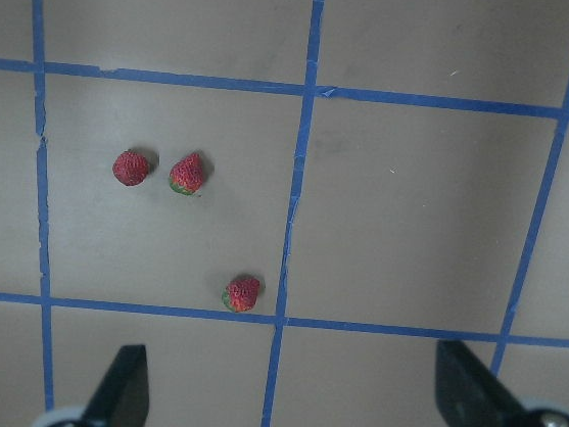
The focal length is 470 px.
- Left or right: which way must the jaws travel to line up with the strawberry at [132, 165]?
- Confirmed: left.
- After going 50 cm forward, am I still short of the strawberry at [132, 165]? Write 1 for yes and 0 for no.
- 0
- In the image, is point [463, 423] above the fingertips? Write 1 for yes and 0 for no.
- 0.
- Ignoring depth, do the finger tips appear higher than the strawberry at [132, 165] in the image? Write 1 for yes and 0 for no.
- 0.
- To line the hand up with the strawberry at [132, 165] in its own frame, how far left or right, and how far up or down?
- The gripper should go 12.2 cm left and 4.6 cm up.
